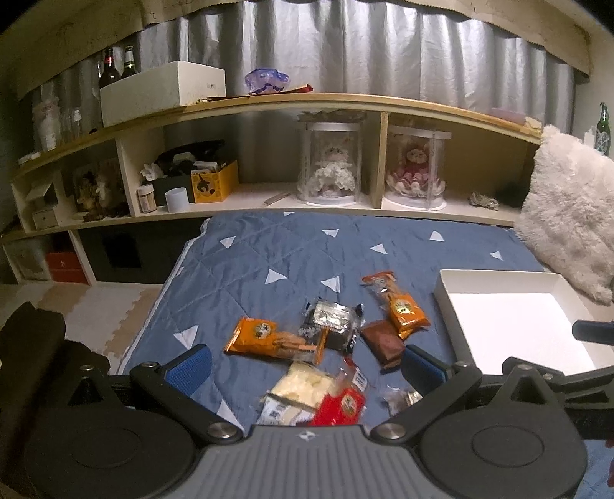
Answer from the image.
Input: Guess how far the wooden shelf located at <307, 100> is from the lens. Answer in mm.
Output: 551 mm.
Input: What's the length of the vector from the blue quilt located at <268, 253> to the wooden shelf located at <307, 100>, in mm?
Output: 358 mm.
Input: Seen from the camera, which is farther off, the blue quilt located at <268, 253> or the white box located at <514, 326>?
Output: The blue quilt.
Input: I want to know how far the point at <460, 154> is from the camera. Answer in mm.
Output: 814 mm.
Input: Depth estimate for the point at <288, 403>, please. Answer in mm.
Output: 293 mm.
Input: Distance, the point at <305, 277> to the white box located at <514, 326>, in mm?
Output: 390 mm.
